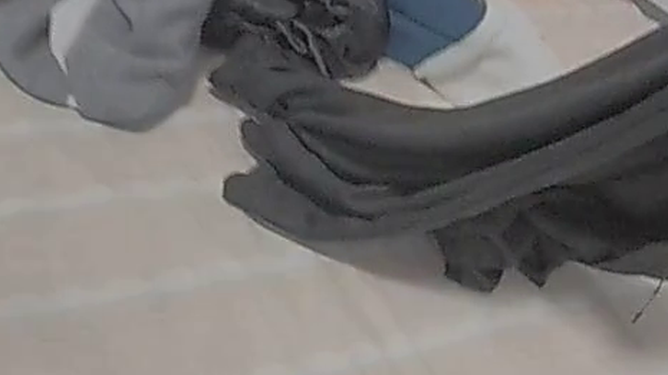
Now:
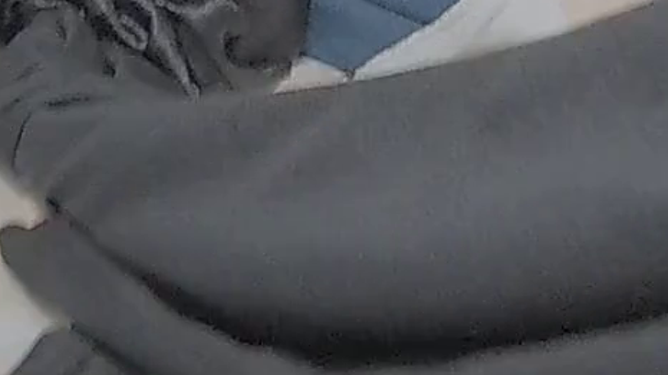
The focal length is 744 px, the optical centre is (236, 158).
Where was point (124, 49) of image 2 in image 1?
[294, 53]
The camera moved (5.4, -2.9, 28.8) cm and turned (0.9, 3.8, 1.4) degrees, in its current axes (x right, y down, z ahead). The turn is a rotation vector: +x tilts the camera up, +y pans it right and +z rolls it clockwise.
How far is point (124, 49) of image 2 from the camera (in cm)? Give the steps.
In image 1: (294, 53)
Lens distortion: small
With the camera's turn undone = (294, 53) rotated by (-0.9, -3.8, -1.4) degrees = (242, 64)
Disparity in x = 242 - 124 = 118 px
Pixels from centre = 242 - 236 = 6 px
Depth = (focal length * move right - pixels from centre * move ahead) / disparity = (744 * 5.4 - 6 * 28.8) / 118 = (4017.6 - 172.8) / 118 = 3844.8 / 118 = 32.6 cm
